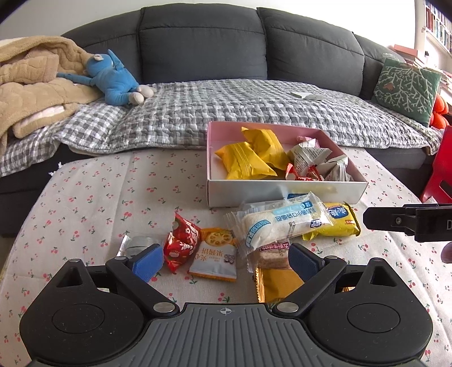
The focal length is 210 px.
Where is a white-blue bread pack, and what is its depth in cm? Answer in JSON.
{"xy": [282, 225], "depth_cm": 21.3}
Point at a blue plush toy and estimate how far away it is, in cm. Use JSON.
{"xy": [112, 79], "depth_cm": 56.7}
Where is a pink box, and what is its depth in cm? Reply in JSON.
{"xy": [278, 193], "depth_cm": 28.2}
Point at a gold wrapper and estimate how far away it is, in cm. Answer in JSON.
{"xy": [278, 283], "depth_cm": 19.4}
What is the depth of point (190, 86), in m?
0.682
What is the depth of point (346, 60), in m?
0.817
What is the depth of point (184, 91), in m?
0.647
